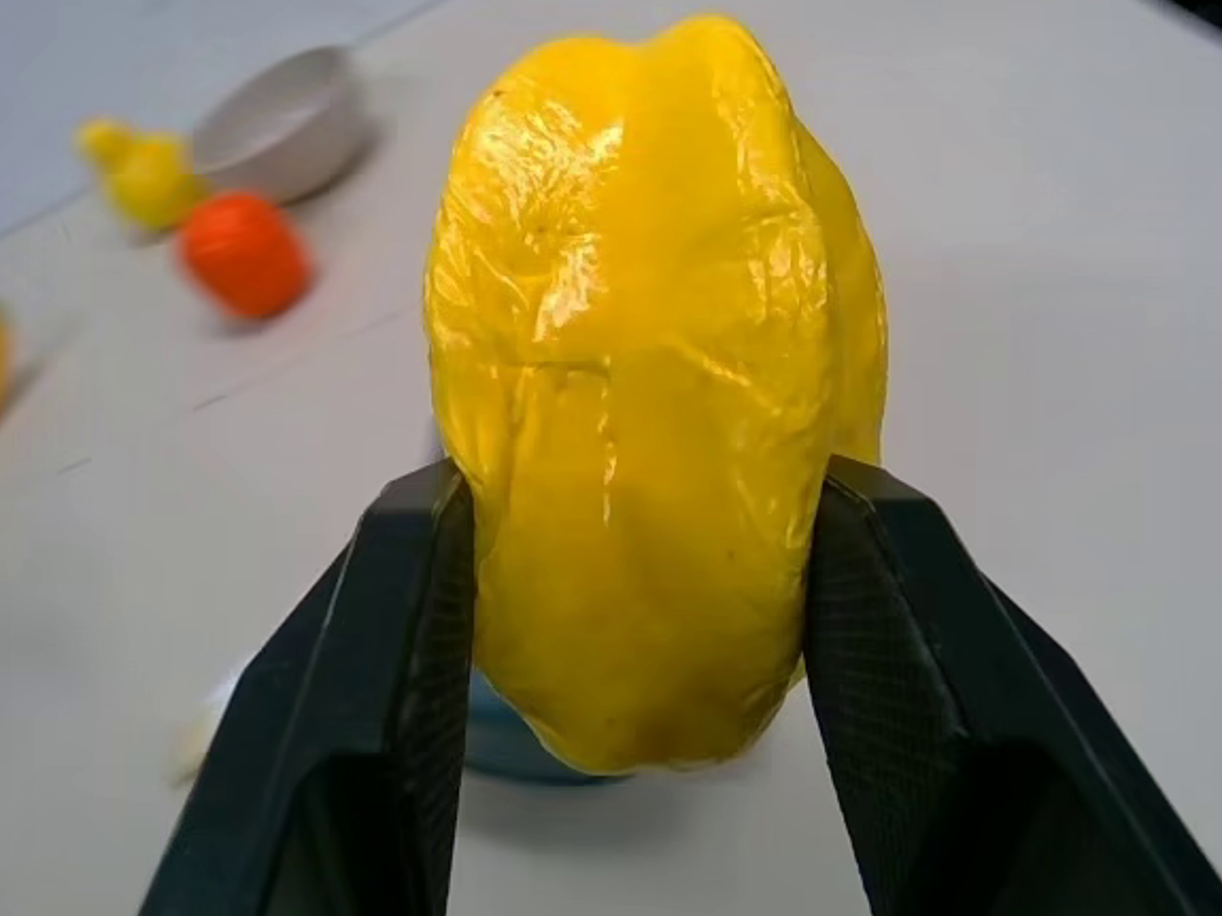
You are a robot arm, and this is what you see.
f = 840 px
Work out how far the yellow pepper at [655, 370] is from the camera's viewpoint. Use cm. 8.2 centimetres.
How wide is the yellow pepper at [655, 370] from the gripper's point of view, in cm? 5.3 centimetres.
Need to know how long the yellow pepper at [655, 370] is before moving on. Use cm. 8.4 centimetres.
